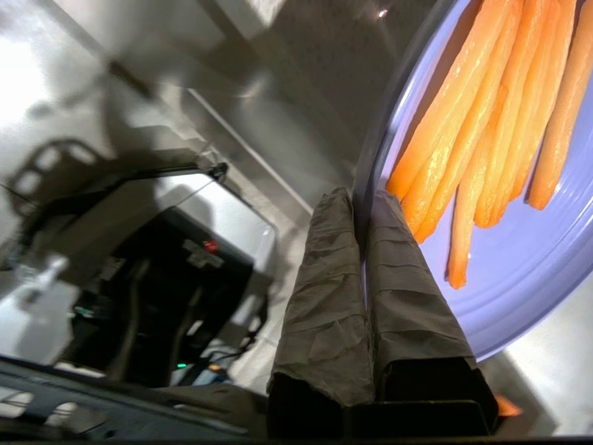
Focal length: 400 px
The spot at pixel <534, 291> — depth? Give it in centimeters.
approx. 21.5cm
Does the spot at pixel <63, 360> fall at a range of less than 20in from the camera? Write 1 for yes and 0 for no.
0
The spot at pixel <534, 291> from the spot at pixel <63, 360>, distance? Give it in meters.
approx. 0.937m
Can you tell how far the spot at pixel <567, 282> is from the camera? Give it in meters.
approx. 0.213m
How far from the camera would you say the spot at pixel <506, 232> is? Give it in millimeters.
approx. 198mm
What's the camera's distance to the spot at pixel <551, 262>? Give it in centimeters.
approx. 21.4cm
